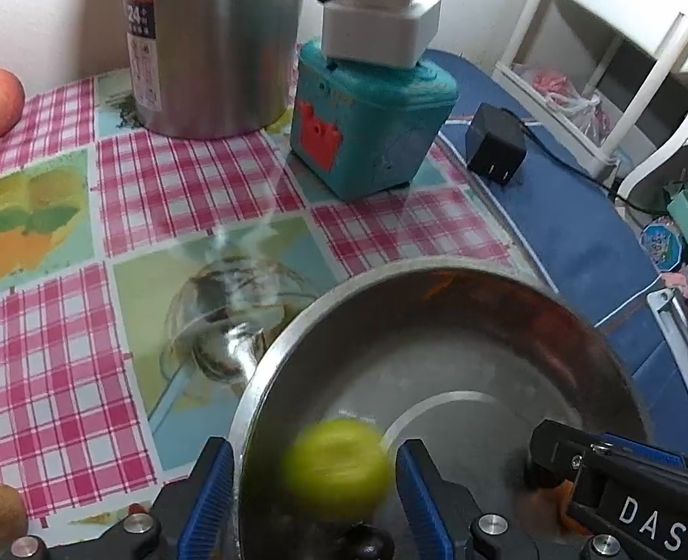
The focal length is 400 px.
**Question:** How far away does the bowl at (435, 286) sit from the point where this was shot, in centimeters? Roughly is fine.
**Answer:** 20 cm

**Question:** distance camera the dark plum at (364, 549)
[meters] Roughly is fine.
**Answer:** 0.12 m

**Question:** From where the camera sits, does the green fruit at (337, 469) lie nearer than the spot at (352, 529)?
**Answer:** Yep

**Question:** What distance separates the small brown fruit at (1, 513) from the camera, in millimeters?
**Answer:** 94 mm

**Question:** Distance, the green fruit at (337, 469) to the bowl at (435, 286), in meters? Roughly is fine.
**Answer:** 0.12 m

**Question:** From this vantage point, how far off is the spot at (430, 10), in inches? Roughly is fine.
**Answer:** 7 in

